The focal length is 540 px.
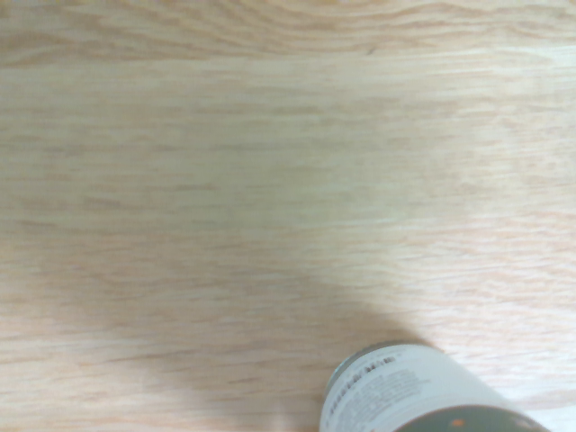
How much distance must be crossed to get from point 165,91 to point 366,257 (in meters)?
0.076

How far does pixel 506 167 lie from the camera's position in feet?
0.530

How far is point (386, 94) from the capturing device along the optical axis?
16.0 cm

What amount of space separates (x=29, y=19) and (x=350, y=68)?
93 mm

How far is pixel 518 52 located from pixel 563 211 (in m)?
0.049

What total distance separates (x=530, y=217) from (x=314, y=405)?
8.4 cm

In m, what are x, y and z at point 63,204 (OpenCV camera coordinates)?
(-0.065, -0.002, 0.157)

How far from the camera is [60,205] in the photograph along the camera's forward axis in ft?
0.516

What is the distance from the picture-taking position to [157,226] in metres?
0.158

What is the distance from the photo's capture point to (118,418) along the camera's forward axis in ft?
0.517

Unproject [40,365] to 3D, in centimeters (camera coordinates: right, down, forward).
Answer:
(-7.1, 4.4, 15.7)

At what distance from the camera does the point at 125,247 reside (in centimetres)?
15.8

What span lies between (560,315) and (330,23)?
4.29 inches

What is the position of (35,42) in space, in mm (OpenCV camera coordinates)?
(-73, -48, 158)

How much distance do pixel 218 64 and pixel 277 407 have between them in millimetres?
101

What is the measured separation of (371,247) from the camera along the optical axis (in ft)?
0.525

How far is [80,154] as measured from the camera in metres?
0.158

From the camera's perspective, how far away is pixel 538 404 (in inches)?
6.36
